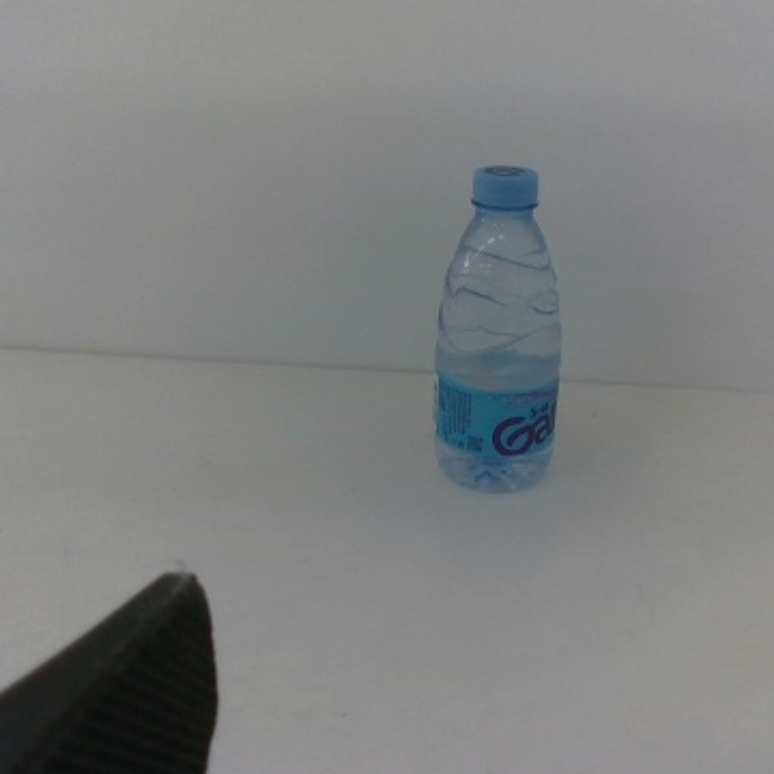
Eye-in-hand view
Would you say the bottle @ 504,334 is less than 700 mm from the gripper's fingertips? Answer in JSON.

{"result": true}

